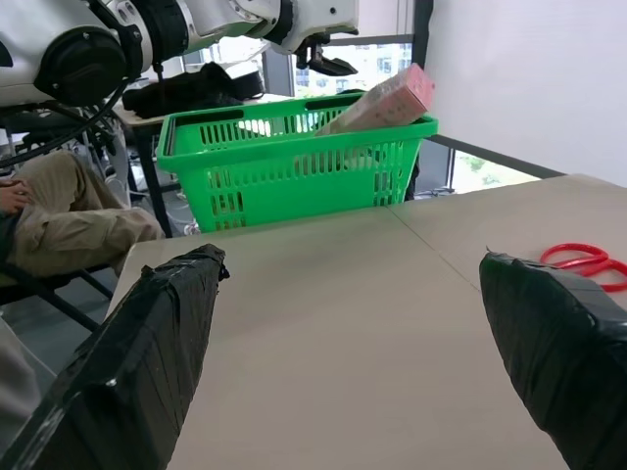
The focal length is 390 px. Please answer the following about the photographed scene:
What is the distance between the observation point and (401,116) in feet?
1.737

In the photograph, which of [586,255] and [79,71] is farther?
[586,255]

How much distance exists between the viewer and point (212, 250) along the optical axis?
0.333ft

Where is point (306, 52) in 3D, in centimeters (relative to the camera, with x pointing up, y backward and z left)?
(22.3, -47.1, 0.2)

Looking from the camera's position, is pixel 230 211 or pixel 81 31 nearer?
pixel 81 31

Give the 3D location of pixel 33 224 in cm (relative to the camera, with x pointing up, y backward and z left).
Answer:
(2.8, -104.2, 74.2)

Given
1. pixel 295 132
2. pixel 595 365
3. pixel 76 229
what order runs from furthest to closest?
pixel 76 229, pixel 295 132, pixel 595 365

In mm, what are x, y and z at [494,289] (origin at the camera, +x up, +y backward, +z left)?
(-13, -94, -45)

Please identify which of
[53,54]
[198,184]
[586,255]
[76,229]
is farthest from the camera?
[76,229]

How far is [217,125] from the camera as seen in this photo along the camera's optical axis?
722 millimetres

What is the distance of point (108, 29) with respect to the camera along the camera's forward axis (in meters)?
0.293

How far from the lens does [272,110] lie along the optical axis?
28.93 inches

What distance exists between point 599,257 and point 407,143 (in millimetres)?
277

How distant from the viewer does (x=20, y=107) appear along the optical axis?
29.5 cm

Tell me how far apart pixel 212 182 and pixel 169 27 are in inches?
8.52

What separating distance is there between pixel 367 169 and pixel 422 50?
851 mm

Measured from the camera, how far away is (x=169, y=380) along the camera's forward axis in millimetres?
68

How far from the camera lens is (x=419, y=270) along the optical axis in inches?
17.11

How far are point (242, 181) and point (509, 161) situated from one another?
2.407 feet

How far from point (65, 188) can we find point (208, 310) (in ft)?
4.565

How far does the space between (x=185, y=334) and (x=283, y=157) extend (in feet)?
1.525

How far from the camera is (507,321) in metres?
0.086
